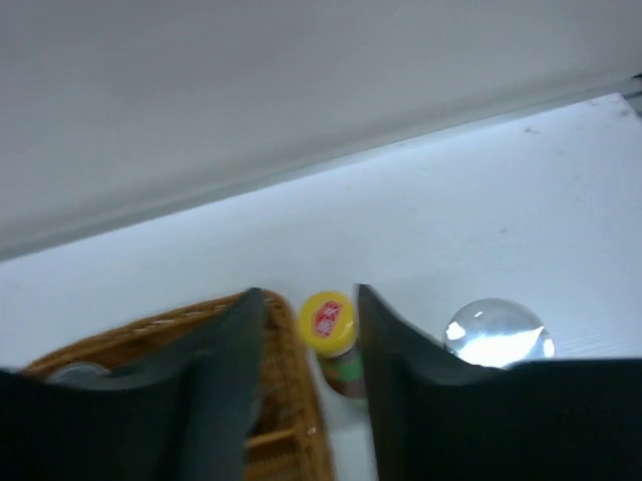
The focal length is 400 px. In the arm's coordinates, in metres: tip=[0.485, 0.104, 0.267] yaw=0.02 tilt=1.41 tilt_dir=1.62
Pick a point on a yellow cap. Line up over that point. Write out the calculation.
Yellow cap: at (326, 316)
Where the gripper would land: (338, 338)
Error right in the picture ≈ -0.006 m
Error up in the picture ≈ 0.011 m
Picture right, in the arm's axes = (cos(yaw), sin(yaw)) = (cos(0.02), sin(0.02)) = (1.000, 0.020)
Picture up, in the arm's axes = (-sin(yaw), cos(yaw)) = (-0.020, 1.000)
Move = error right * picture right + error up * picture up = -0.006 * (1.000, 0.020) + 0.011 * (-0.020, 1.000) = (-0.006, 0.011) m
Target = tip + move = (0.485, 0.104) + (-0.006, 0.011) = (0.479, 0.115) m
Distance to move = sqrt((-0.006)^2 + 0.011^2) = 0.013 m
Already lined up (within 0.02 m)? 0.013 < 0.02, so yes
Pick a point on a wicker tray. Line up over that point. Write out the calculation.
Wicker tray: at (288, 441)
Where the gripper would land: (338, 338)
Error right in the picture ≈ -0.069 m
Error up in the picture ≈ -0.036 m
Picture right, in the arm's axes = (cos(yaw), sin(yaw)) = (cos(0.02), sin(0.02)) = (1.000, 0.020)
Picture up, in the arm's axes = (-sin(yaw), cos(yaw)) = (-0.020, 1.000)
Move = error right * picture right + error up * picture up = -0.069 * (1.000, 0.020) + (-0.036) * (-0.020, 1.000) = (-0.068, -0.037) m
Target = tip + move = (0.485, 0.104) + (-0.068, -0.037) = (0.417, 0.067) m
Distance to move = sqrt((-0.068)^2 + (-0.037)^2) = 0.077 m
Already lined up (within 0.02 m)? 0.077 >= 0.02, so no
